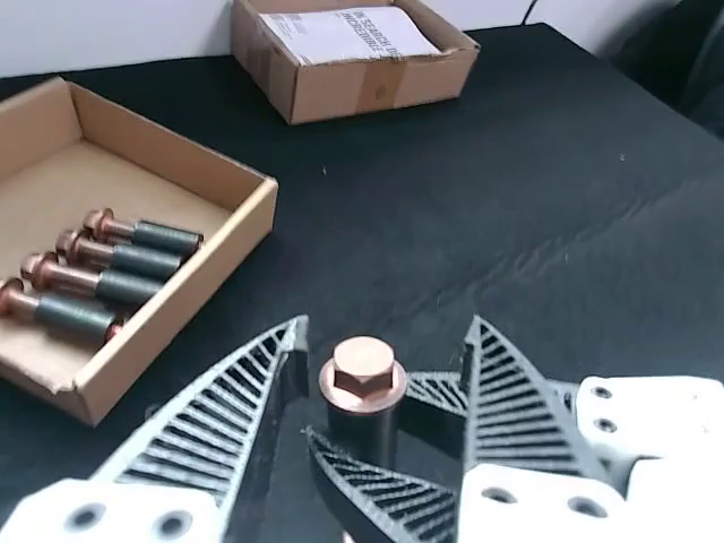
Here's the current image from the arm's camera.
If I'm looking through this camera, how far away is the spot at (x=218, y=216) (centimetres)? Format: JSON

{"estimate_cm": 31}

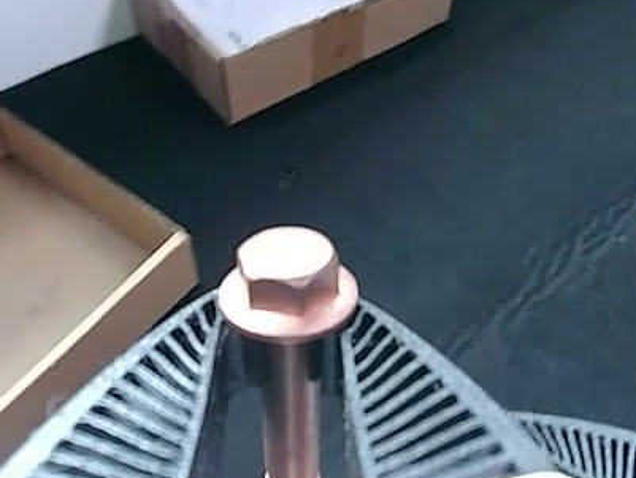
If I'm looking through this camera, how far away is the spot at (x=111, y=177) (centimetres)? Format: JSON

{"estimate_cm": 48}

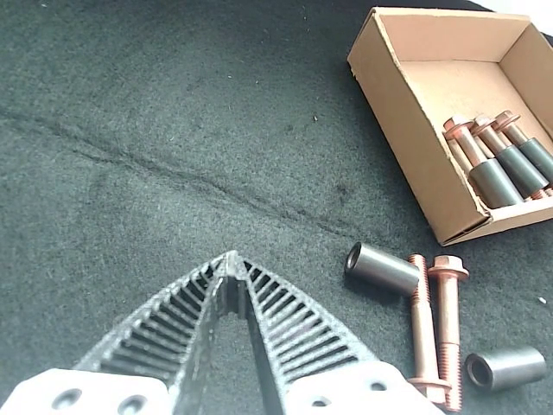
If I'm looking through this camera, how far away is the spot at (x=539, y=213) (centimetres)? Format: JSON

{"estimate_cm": 23}

